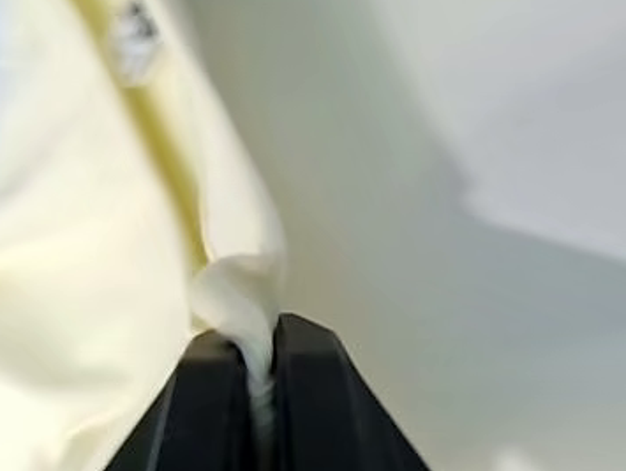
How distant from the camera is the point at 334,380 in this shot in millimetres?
67

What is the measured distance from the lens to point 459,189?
112 millimetres

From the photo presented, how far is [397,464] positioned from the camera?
0.060 metres

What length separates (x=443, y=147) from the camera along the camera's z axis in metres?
0.117

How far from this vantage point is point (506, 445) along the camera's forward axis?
9.2 centimetres

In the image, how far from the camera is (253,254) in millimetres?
102

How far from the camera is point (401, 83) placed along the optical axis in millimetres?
129

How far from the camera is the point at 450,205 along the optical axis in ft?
0.367
